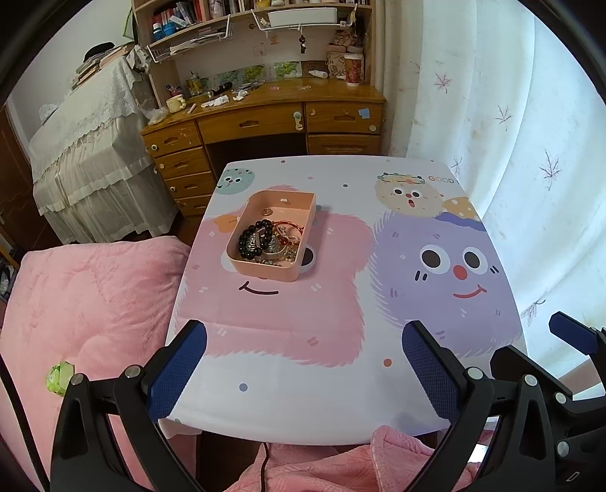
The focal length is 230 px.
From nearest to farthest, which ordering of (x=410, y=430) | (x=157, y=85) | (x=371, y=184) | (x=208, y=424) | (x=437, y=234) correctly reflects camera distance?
(x=410, y=430)
(x=208, y=424)
(x=437, y=234)
(x=371, y=184)
(x=157, y=85)

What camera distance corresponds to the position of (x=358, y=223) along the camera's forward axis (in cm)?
45.8

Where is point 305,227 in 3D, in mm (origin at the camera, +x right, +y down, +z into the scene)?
(8, -51, 405)

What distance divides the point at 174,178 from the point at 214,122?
441mm

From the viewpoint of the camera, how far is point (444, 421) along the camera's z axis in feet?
0.764

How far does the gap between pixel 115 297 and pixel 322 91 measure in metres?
1.136

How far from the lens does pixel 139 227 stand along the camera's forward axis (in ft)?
4.305

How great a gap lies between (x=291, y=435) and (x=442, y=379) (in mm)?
280

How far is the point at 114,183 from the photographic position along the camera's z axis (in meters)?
0.981

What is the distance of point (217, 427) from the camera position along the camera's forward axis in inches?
10.24

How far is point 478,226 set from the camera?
43.1 cm

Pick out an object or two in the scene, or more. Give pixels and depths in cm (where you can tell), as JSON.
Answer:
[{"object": "cartoon-print table", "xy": [341, 397], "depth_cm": 28.0}, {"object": "pink box", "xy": [265, 271], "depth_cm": 38.2}, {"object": "red string bracelet", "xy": [290, 229]}, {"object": "black bead bracelet", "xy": [253, 237]}, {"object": "wooden desk", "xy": [265, 117], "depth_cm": 87.2}, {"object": "pink blanket", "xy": [91, 303]}]

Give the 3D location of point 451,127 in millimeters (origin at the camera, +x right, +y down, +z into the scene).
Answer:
(441, -380, 502)

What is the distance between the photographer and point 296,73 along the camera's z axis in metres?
1.084

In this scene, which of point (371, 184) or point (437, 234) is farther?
point (371, 184)

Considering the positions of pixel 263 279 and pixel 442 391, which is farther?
pixel 263 279

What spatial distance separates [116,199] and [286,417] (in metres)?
1.513

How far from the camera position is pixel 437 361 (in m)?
0.075
